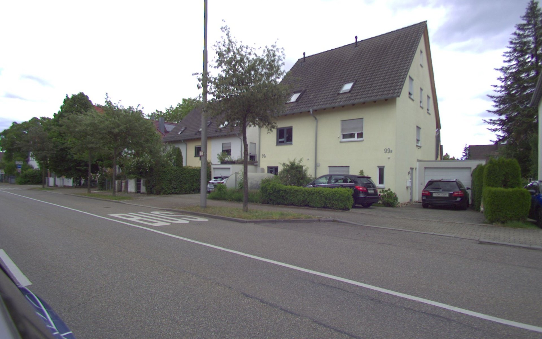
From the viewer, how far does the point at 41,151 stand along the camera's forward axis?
105 feet

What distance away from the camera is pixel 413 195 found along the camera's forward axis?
18.1 meters

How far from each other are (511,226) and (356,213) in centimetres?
480

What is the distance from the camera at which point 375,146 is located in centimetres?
1573

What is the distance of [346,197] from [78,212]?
11957 millimetres

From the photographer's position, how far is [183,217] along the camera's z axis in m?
11.7

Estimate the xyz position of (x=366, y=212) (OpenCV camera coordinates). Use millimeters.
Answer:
(4264, 1817, 12011)

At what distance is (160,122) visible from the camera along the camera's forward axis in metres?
47.2

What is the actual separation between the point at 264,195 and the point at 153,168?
1132 centimetres

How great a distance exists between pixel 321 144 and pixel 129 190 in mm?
16701

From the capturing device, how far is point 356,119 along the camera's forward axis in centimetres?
1646

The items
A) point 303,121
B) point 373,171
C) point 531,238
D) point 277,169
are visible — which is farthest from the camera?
point 277,169

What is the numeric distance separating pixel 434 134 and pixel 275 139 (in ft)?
43.6

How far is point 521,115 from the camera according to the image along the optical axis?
103 feet

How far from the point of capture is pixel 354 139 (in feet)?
54.5

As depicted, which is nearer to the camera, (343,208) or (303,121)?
(343,208)

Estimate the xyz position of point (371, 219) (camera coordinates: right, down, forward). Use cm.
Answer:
(381, 181, 1021)

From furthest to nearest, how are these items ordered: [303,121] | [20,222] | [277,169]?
[277,169] > [303,121] > [20,222]

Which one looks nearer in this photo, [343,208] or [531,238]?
[531,238]

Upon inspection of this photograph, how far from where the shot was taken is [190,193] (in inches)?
919

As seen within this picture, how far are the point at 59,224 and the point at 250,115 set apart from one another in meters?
7.74

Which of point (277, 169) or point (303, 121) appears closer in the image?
point (303, 121)

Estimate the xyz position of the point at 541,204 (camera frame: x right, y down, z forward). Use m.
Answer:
(8.03, 1.03, 8.22)
